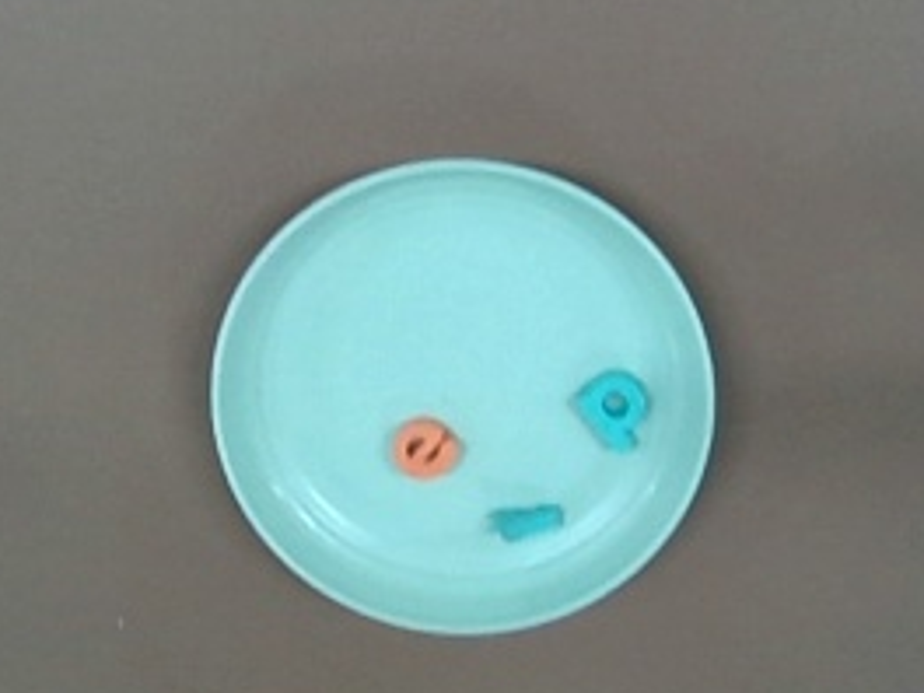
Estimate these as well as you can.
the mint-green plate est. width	19.7cm.
